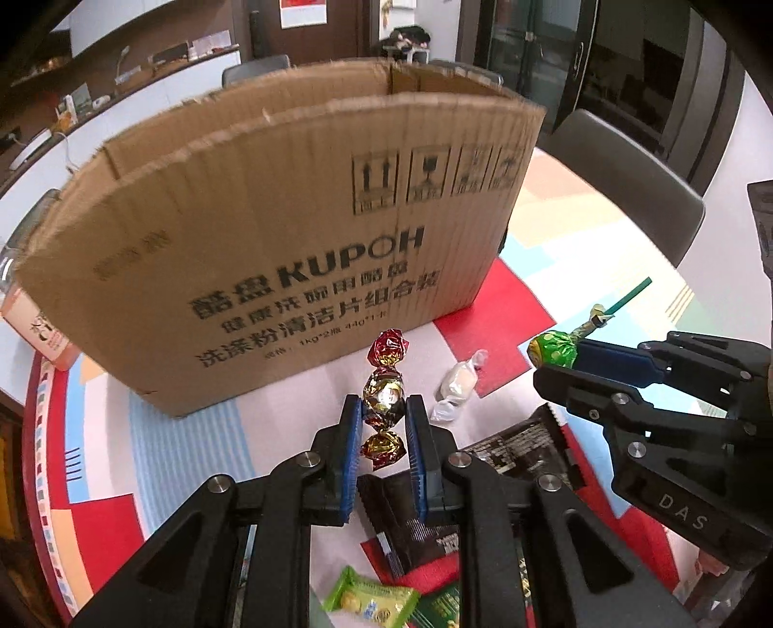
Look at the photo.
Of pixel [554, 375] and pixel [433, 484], pixel [433, 484] is higher.
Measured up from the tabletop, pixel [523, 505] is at 9.9 centimeters.
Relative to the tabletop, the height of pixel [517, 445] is 1.6 centimeters.
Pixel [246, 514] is 9.7 centimeters above the tabletop.
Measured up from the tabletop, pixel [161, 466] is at 0.0 centimeters.
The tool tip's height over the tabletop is 4.5 centimeters.
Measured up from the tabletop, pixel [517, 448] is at 1.6 centimeters.
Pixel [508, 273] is 0.0 centimeters above the tabletop.
